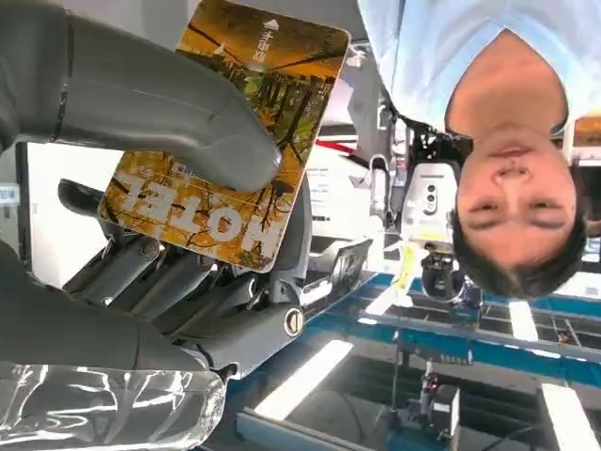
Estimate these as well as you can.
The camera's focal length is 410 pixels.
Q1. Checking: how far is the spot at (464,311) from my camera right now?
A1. Around 14.3 feet

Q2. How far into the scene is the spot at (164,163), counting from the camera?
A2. Around 0.4 feet

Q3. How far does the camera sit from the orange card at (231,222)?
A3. Around 0.4 feet

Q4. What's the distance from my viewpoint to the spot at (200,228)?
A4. Around 0.4 feet

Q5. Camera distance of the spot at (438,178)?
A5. Around 6.0 feet

